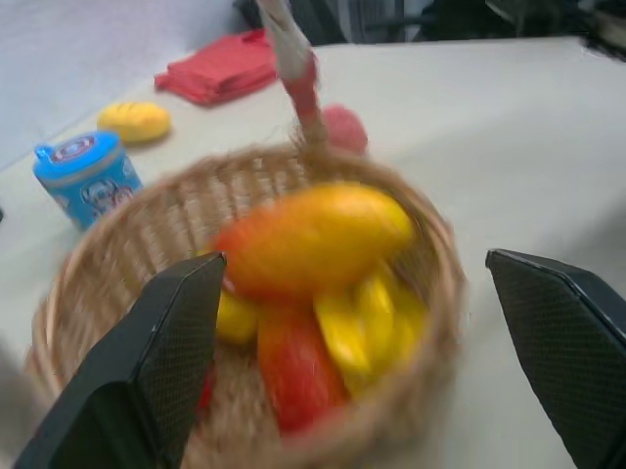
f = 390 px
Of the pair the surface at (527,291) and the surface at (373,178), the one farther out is the surface at (373,178).
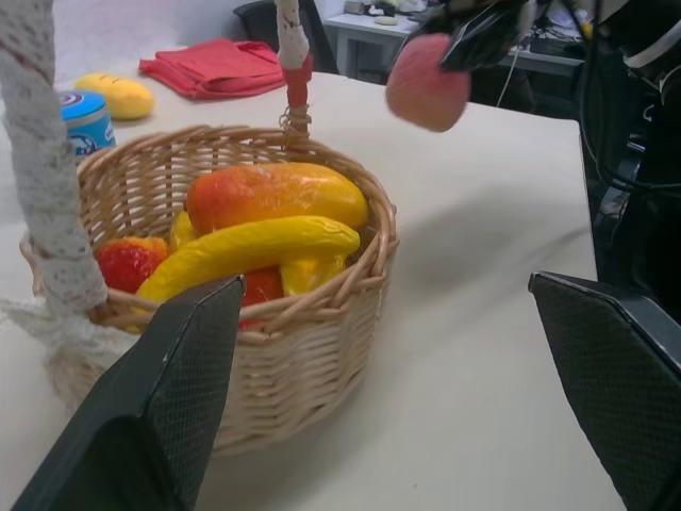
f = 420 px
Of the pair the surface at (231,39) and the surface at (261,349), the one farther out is the surface at (231,39).
